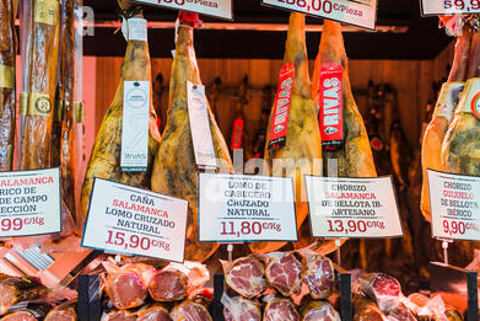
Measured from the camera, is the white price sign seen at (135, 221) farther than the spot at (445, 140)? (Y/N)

N.

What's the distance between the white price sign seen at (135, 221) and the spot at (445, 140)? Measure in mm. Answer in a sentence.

A string stretched from the white price sign seen at (135, 221) to the spot at (445, 140) would measure 755 millimeters.

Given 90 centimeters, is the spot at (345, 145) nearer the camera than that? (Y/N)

N.

